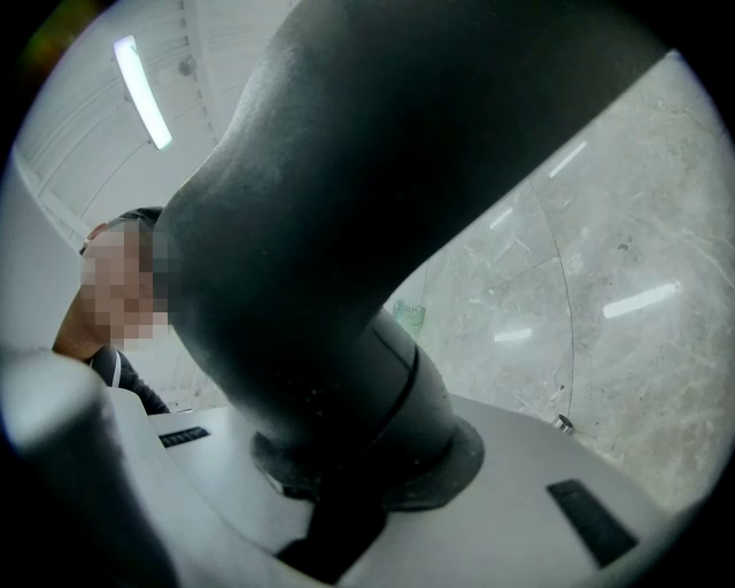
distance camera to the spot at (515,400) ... 24.4 cm
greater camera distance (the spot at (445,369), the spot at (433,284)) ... The spot at (433,284)
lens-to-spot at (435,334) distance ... 65.3 cm
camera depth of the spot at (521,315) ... 30.5 cm
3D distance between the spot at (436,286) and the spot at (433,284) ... 5.0 cm
